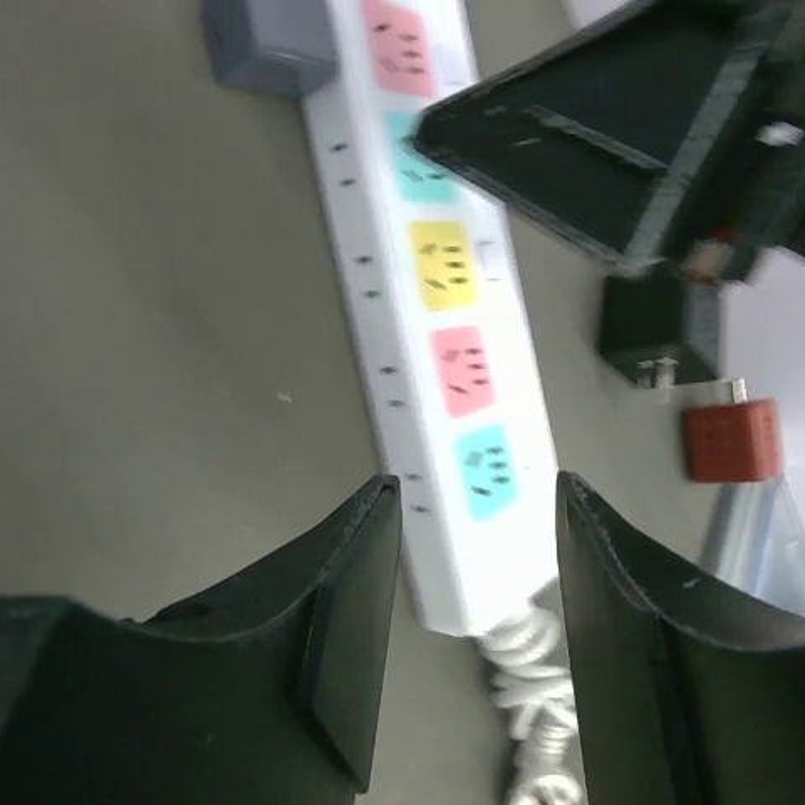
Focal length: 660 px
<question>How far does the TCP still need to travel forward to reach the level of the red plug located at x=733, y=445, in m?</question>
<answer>0.196</answer>
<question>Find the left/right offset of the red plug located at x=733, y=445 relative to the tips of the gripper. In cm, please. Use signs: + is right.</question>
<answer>+18.3</answer>
